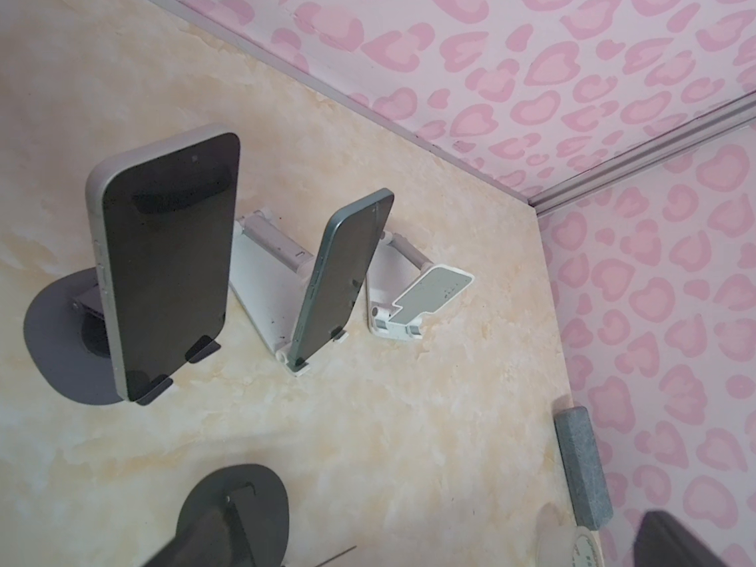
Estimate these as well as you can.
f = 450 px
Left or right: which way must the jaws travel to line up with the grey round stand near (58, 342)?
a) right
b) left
b)
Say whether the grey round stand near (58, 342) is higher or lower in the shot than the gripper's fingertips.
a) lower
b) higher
b)
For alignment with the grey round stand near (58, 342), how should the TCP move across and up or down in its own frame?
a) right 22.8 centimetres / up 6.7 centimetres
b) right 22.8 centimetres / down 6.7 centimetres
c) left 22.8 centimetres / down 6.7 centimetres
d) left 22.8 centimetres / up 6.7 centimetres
c)
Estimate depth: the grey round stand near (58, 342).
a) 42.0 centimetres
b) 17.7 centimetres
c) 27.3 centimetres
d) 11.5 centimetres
c)
